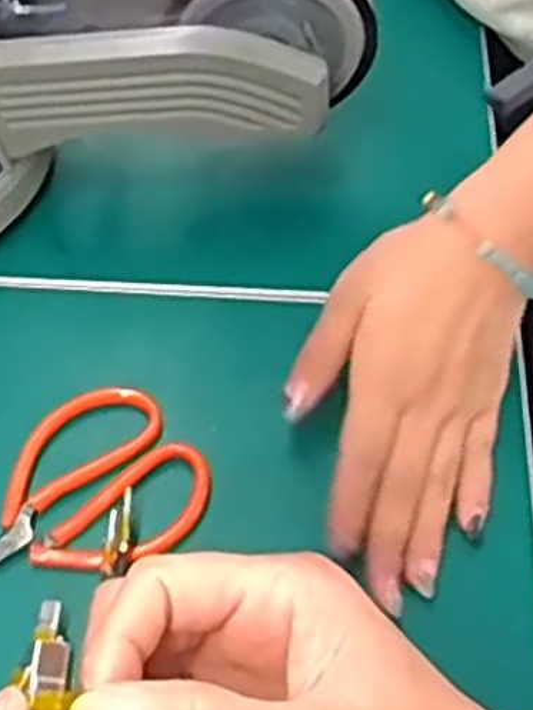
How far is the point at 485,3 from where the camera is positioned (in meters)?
0.535

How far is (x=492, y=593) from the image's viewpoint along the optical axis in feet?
1.313

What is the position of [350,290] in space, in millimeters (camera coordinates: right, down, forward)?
(33, -26, 413)

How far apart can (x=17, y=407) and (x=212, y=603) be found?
211 mm

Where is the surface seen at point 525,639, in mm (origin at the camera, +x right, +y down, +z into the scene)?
(95, 106, 395)

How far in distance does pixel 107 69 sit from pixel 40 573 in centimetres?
20.7

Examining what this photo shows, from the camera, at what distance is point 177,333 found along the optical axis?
456 millimetres

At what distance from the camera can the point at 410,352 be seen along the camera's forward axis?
1.304 feet

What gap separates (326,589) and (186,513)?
0.161 metres

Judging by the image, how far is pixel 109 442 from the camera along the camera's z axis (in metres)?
0.419

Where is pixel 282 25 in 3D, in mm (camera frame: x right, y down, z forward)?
(6, -140, 435)

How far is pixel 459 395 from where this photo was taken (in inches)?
16.08

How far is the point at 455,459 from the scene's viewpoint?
0.406 m

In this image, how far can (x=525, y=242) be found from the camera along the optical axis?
0.403 meters

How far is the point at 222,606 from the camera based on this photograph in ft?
0.812
